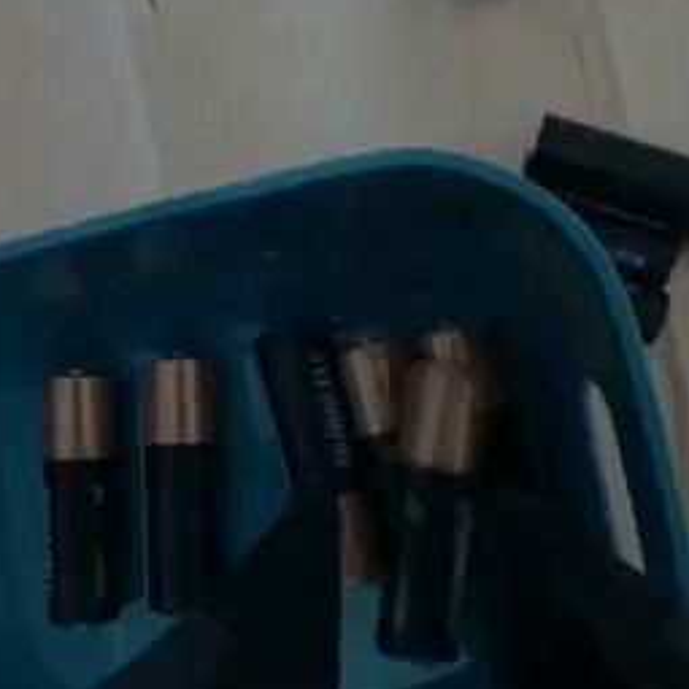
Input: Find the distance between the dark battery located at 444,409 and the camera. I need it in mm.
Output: 155 millimetres
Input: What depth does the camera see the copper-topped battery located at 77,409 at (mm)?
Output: 169 millimetres
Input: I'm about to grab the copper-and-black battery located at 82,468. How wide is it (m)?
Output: 0.014 metres
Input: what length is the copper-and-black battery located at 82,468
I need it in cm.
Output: 4.8 centimetres
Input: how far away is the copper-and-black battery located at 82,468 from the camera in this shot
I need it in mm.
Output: 169 millimetres
